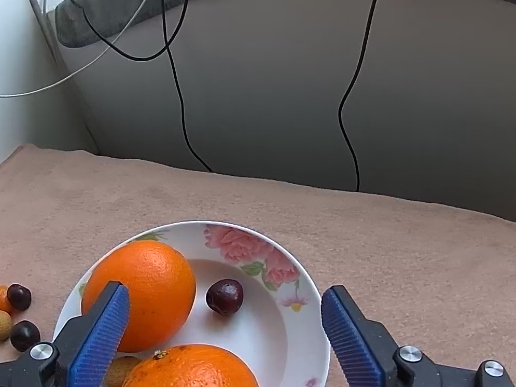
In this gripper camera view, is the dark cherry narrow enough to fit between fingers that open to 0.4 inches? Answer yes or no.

No.

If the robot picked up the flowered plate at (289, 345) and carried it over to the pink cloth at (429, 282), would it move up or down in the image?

Up.

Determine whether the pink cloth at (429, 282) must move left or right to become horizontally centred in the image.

Left.

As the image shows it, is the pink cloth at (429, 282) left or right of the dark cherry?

Right.

